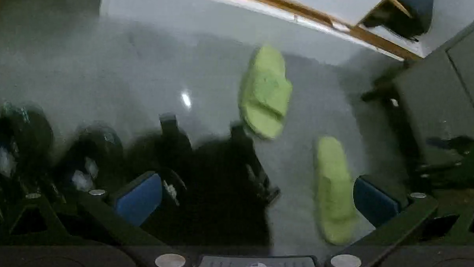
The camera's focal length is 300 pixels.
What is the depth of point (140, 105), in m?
0.479
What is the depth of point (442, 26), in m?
0.957
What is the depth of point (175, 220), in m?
0.340
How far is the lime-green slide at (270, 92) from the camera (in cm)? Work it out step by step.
Physical span ≈ 10.1 cm
Opposite edges: (242, 85), (289, 97)
Span in the image = sqrt((289 - 242)^2 + (97 - 85)^2) = 49 px
Depth = focal length * physical span / span in the image = 300 * 10.1 / 49 = 61.8 cm
